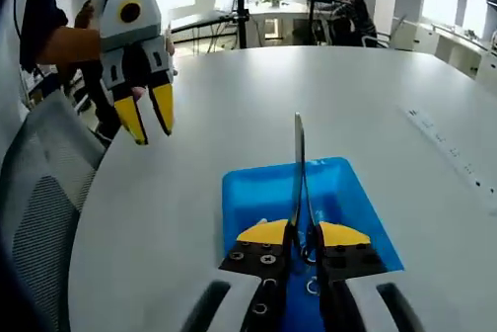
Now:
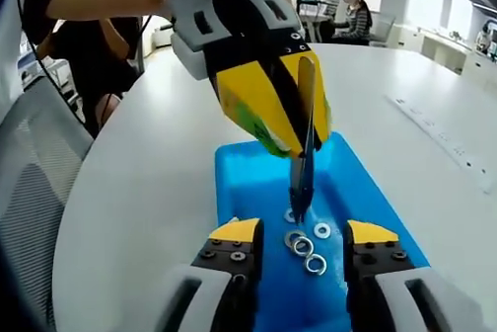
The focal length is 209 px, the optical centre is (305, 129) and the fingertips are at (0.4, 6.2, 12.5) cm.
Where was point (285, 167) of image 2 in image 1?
[289, 190]
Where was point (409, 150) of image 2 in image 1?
[417, 169]
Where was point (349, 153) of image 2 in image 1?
[352, 176]
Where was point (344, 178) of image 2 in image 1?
[347, 200]
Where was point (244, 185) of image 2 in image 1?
[250, 206]
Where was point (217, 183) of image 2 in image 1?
[223, 205]
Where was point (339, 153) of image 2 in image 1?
[344, 176]
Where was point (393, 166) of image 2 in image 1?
[400, 186]
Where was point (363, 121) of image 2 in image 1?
[372, 136]
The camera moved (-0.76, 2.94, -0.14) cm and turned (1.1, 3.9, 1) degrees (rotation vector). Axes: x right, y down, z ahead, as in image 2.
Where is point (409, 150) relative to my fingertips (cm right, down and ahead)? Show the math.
Match in image 1: (417, 169)
Lens distortion: too large to triangulate
Depth ~ 28.1 cm
Right of the camera ~ 15.4 cm
Down from the camera ~ 3.2 cm
From the fingertips = (right, down, depth) - fingertips = (15.4, 3.2, 28.1) - (0.4, 6.2, 12.5) = (15.0, -3.0, 15.6) cm
Is that point where the fingertips would close? no
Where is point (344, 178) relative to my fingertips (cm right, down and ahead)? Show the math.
Match in image 1: (347, 200)
Lens distortion: too large to triangulate
Depth ~ 19.6 cm
Right of the camera ~ 3.8 cm
Down from the camera ~ 4.8 cm
From the fingertips = (right, down, depth) - fingertips = (3.8, 4.8, 19.6) - (0.4, 6.2, 12.5) = (3.4, -1.4, 7.1) cm
Is that point where the fingertips would close? no
